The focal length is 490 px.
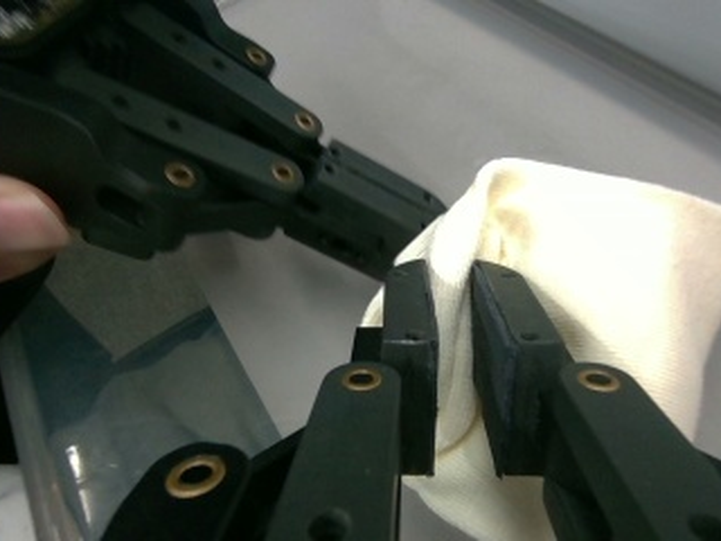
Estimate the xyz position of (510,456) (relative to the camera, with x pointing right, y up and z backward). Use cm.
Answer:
(2.2, -2.8, -7.1)

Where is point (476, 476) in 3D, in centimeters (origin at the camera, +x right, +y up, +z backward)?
(2.2, -3.8, -8.8)

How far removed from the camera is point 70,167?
9.2 centimetres

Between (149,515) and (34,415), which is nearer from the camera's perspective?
(149,515)

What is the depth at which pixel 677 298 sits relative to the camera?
0.087 metres

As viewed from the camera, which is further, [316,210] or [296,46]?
[296,46]

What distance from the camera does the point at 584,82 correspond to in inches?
6.89

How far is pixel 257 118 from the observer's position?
4.68 inches

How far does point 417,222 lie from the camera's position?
0.380 ft

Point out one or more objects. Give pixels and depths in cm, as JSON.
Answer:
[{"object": "cream sock", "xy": [607, 280], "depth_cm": 8.9}]

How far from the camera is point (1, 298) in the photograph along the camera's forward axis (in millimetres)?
117

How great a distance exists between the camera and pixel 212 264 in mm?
171

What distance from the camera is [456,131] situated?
0.581ft

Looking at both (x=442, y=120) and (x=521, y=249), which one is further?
(x=442, y=120)

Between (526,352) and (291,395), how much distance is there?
3.41 inches

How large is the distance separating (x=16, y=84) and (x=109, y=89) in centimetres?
1.5

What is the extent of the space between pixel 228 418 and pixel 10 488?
6.09 inches

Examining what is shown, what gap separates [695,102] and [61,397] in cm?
22.5
